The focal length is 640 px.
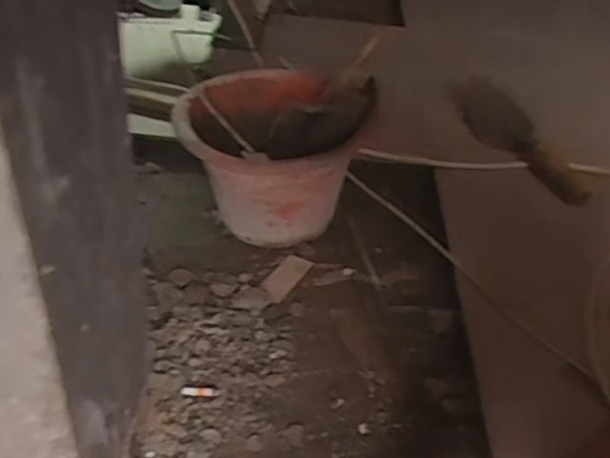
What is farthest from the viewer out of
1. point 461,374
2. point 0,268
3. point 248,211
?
point 248,211

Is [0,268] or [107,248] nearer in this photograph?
[0,268]

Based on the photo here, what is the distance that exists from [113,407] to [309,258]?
1.485 ft

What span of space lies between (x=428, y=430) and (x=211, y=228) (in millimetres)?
391

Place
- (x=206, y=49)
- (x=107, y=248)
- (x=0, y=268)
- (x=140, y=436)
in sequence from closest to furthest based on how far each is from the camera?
(x=0, y=268) < (x=107, y=248) < (x=140, y=436) < (x=206, y=49)

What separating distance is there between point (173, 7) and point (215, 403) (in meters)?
1.074

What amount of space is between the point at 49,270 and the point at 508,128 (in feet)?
4.265

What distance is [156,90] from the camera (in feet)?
3.325

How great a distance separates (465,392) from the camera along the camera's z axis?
0.664 m

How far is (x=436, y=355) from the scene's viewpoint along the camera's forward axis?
703 mm

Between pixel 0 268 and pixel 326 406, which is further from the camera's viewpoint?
pixel 326 406

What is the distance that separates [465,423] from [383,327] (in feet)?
0.469

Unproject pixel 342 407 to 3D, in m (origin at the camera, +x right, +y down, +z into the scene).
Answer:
(0.037, 0.178, 0.635)

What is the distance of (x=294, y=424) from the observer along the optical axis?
61.4 centimetres

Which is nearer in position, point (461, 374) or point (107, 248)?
point (107, 248)

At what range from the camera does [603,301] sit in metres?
0.762

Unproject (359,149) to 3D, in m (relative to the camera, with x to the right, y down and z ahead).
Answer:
(0.077, -0.112, 0.901)

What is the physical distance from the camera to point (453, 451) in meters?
0.604

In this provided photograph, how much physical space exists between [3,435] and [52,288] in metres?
0.101

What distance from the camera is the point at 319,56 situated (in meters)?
1.297

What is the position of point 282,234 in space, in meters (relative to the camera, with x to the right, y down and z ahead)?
(-0.029, 0.007, 0.812)

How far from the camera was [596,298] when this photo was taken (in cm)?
76.6

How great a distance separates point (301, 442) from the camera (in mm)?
603
